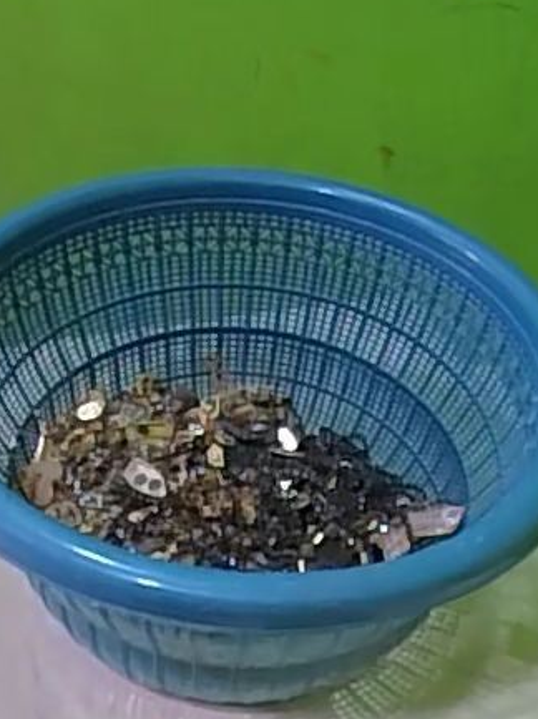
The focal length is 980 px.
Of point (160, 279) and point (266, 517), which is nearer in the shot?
point (266, 517)

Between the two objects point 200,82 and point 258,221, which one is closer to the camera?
point 258,221

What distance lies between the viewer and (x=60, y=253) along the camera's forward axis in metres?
0.684

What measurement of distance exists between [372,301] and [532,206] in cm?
50.3

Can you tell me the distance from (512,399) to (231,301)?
244 mm

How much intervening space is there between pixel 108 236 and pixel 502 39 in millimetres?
517

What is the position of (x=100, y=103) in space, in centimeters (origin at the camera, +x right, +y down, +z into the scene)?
(-23.0, -35.0, 133.9)

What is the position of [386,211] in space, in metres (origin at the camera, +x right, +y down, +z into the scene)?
(0.086, -0.108, 0.712)

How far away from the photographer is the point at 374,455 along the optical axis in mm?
765

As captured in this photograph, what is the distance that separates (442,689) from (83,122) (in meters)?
0.988

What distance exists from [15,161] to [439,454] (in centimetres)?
96.0

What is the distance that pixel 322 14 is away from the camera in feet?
3.812

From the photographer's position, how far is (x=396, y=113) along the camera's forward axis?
113.3 cm

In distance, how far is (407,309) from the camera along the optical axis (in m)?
0.731

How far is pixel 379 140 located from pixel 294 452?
56.0 cm

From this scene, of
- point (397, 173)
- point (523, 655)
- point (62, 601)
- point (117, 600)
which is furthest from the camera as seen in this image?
point (397, 173)

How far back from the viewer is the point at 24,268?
0.657m

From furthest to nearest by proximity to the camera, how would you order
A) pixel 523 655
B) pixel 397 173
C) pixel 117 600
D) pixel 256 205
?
pixel 397 173 > pixel 256 205 > pixel 523 655 > pixel 117 600

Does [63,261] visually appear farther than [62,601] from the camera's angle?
Yes

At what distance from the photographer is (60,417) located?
708 mm

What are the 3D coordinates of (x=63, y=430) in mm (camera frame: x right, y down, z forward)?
(-145, 50, 704)

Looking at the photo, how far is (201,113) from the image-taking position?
4.203 feet

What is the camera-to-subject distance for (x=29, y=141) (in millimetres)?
1435
